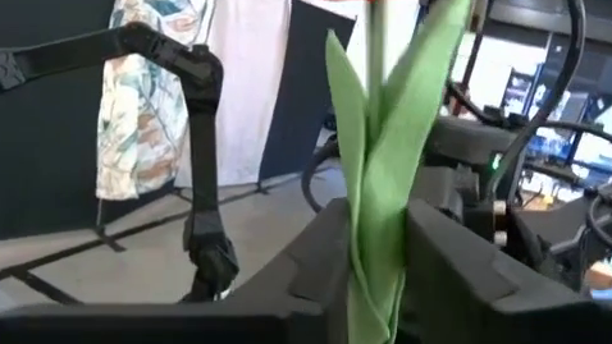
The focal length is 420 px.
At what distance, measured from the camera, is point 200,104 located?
569mm

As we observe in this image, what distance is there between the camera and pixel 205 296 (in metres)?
0.661

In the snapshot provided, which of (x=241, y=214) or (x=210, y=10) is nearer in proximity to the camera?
(x=210, y=10)

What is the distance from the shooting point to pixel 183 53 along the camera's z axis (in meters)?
0.565

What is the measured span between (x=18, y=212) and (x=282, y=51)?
204.1 centimetres

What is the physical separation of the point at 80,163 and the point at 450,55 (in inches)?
96.53

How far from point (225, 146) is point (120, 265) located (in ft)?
4.205

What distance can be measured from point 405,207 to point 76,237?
2601 mm

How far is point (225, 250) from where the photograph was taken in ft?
2.159

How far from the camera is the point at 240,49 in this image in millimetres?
2981

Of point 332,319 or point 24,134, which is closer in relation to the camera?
point 332,319

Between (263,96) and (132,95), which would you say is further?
(263,96)

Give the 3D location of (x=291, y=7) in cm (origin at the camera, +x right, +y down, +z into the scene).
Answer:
(-11.3, -130.3, 323.1)

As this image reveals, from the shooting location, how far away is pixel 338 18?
360.8 cm

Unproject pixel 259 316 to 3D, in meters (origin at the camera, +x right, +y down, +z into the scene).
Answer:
(-0.004, 0.012, 0.037)

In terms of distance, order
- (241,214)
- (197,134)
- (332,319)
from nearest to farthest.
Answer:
(332,319), (197,134), (241,214)

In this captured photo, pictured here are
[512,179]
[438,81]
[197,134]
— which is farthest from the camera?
[197,134]

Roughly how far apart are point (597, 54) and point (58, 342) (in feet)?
14.605

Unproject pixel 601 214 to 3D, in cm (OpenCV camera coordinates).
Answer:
(23.3, 3.4, 30.9)

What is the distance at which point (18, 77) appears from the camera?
52.2 cm

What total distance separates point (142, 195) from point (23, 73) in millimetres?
2347

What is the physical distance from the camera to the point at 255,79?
126.37 inches

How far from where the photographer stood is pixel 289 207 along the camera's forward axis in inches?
134.11
